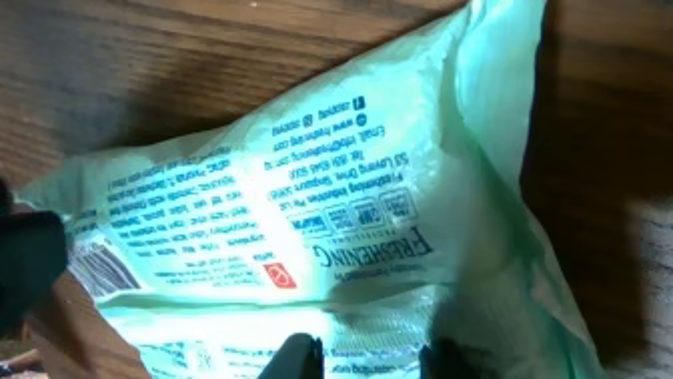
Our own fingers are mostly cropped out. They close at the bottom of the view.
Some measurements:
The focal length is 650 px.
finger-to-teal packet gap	2 cm
